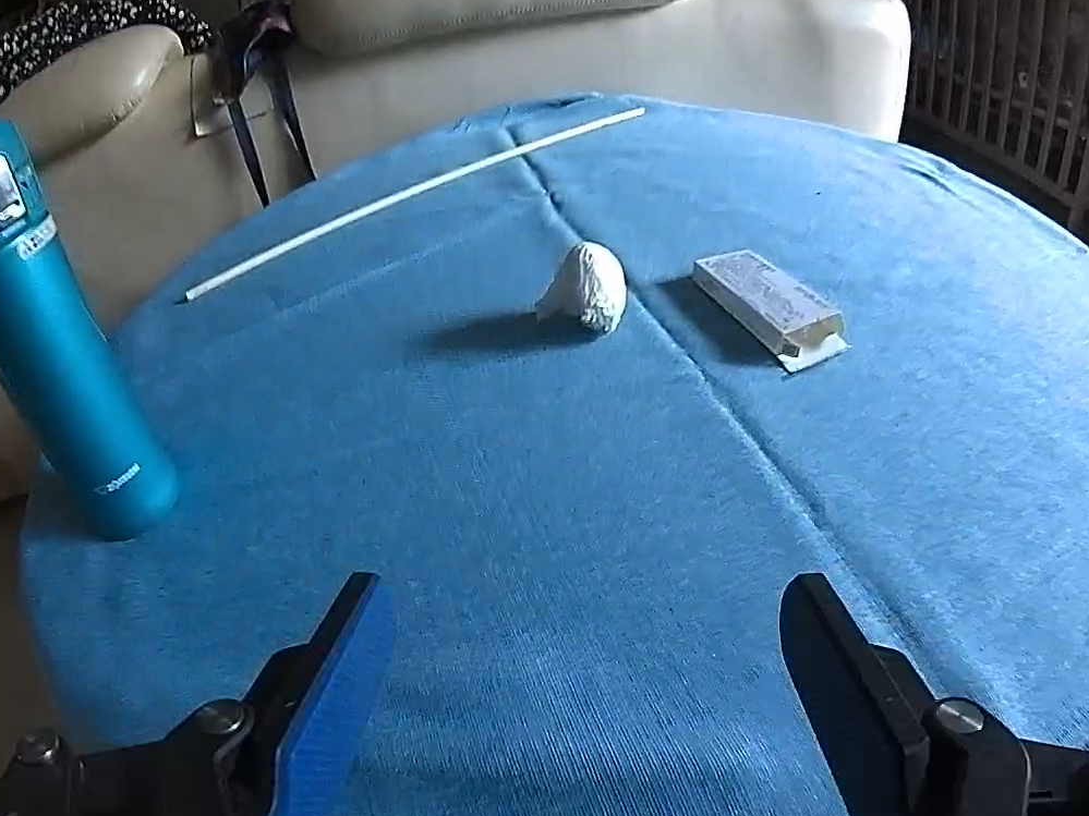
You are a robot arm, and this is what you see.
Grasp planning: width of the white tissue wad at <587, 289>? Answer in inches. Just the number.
1.8

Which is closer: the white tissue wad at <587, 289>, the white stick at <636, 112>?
white tissue wad

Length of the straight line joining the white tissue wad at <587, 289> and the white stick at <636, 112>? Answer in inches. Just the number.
19.2

